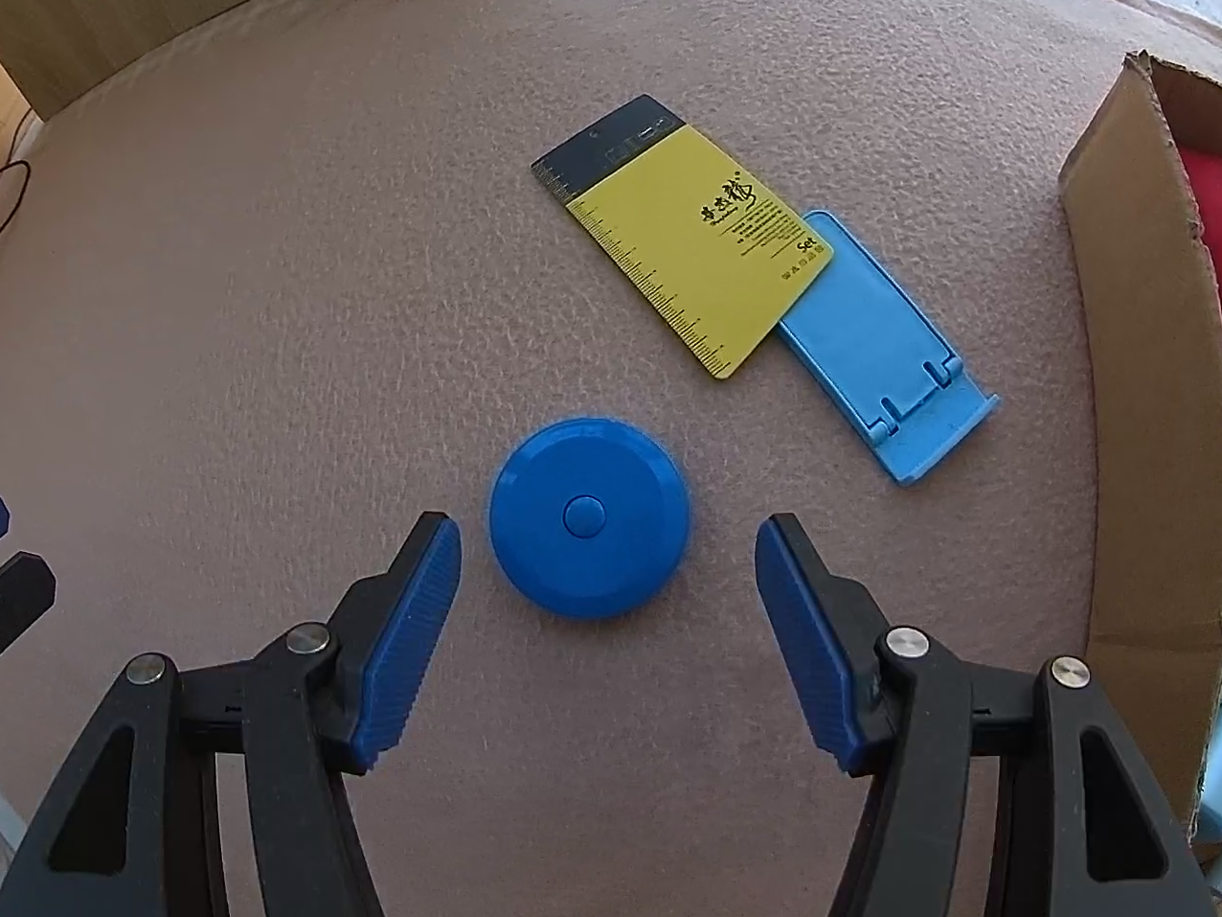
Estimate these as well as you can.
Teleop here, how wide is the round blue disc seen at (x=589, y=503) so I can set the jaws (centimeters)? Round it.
Approx. 5 cm

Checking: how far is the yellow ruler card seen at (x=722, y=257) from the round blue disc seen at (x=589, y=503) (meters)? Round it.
Approx. 0.08 m

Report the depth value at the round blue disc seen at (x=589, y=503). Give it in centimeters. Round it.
Approx. 14 cm

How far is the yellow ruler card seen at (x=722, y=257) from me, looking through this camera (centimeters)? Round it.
Approx. 16 cm

